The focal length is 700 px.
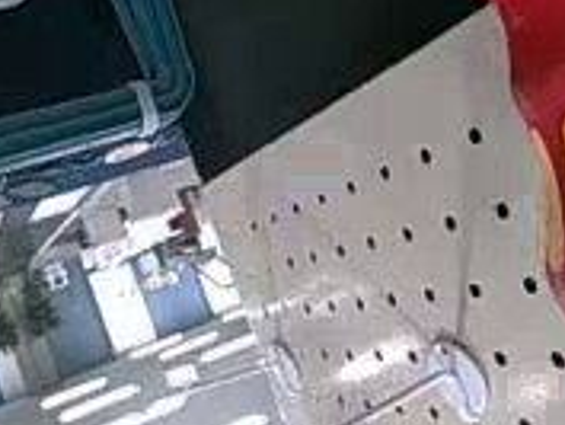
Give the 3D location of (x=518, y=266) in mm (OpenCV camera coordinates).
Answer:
(85, 20, 264)

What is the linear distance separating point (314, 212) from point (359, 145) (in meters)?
0.062

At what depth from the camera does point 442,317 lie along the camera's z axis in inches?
12.16

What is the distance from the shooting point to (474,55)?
252 mm

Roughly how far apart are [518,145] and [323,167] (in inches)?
4.79

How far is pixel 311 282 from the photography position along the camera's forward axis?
400 millimetres

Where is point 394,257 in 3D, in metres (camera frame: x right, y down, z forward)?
(0.050, 0.021, 0.325)

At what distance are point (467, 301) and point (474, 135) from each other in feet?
0.232

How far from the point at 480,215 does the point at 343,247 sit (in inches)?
3.90

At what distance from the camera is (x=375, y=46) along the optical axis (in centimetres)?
32.3

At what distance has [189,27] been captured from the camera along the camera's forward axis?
473mm

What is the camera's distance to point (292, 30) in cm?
37.4

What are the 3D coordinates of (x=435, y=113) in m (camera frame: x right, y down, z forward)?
(0.058, -0.038, 0.276)

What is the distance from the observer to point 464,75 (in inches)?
10.17

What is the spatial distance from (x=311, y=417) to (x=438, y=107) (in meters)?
0.253

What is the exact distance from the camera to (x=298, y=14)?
14.36 inches

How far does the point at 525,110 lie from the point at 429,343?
8.44 inches

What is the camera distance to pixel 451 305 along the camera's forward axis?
303 mm
